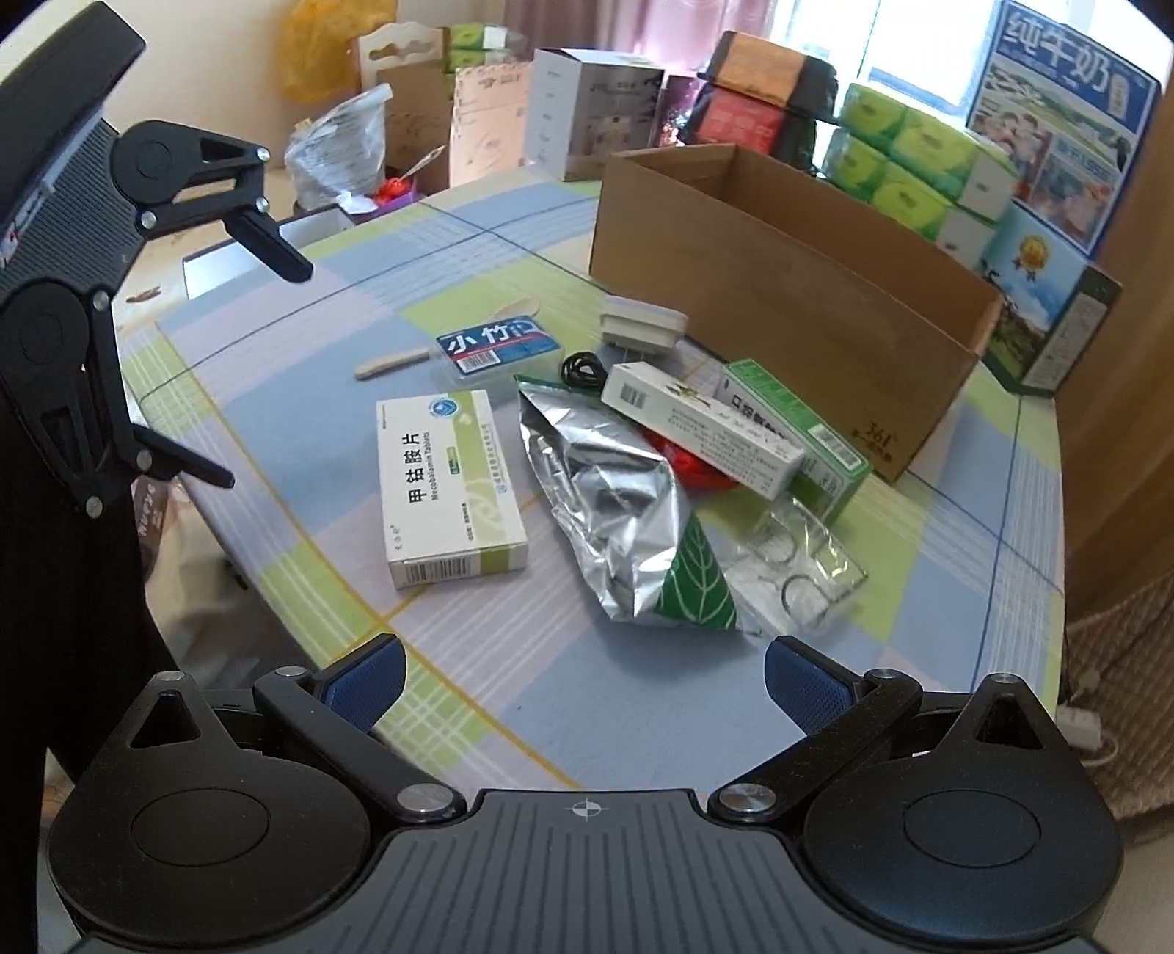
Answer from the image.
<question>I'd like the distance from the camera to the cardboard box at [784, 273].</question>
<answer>0.350 m</answer>
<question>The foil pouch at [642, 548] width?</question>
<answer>0.066 m</answer>
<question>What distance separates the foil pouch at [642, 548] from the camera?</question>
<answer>0.264 m</answer>
